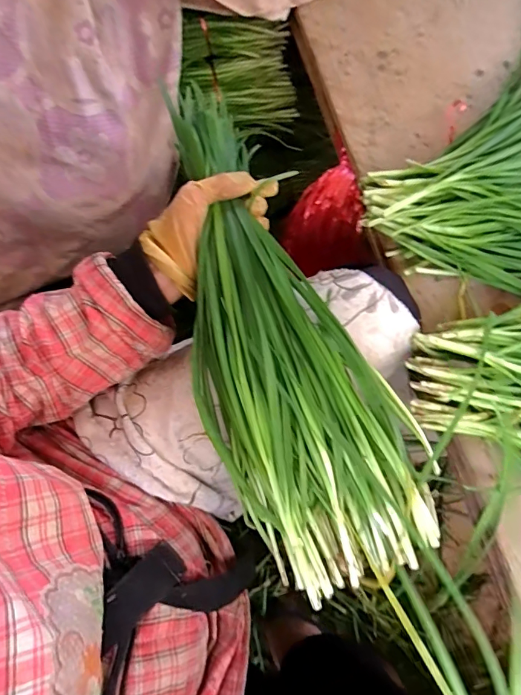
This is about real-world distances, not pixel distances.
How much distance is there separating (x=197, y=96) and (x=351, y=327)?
256mm

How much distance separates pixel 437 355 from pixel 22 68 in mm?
564

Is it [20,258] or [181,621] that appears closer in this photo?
[181,621]

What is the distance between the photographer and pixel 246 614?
1.292 feet

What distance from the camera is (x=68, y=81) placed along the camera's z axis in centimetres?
50.6

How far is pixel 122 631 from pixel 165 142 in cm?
57.3

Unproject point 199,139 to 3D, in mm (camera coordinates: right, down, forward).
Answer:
(-56, -190, 380)

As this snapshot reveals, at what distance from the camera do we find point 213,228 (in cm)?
35.0

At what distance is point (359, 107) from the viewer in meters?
0.490

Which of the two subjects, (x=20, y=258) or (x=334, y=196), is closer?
(x=334, y=196)

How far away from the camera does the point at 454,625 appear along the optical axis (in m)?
0.650

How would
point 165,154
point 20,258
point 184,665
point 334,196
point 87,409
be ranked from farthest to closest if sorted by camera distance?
1. point 20,258
2. point 165,154
3. point 334,196
4. point 87,409
5. point 184,665

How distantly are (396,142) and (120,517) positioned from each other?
0.479m

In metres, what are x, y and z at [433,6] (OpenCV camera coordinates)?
(0.224, -0.441, 0.540)

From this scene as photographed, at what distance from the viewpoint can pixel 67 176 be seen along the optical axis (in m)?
0.584

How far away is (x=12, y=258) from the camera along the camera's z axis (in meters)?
0.685

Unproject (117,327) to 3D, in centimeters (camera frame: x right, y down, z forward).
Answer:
(-11.7, -1.7, 34.2)

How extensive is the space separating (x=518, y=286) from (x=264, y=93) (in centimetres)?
46.9

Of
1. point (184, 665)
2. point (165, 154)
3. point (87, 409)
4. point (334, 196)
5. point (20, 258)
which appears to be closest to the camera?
point (184, 665)

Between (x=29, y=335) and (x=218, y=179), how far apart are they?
0.199 meters

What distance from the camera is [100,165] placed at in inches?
23.17

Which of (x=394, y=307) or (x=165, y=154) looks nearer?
(x=394, y=307)

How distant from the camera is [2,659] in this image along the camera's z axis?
0.199 metres
